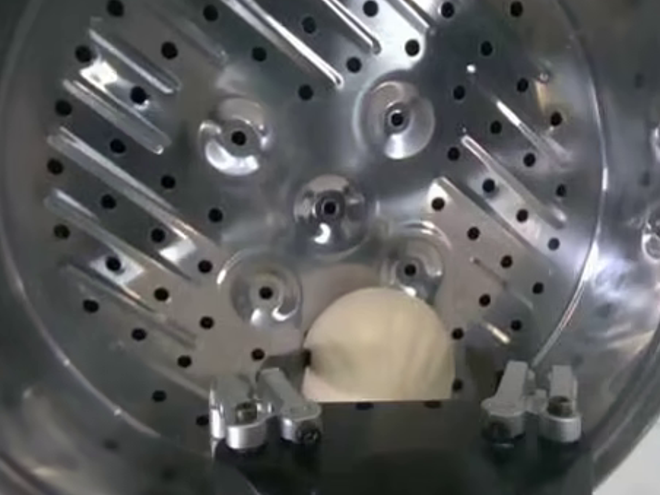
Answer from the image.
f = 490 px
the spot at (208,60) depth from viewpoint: 0.21 m
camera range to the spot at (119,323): 0.23 m
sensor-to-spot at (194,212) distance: 0.22 m
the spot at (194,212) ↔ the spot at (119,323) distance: 0.06 m
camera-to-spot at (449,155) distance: 0.23 m
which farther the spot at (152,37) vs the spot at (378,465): The spot at (152,37)
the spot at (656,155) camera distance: 0.21 m
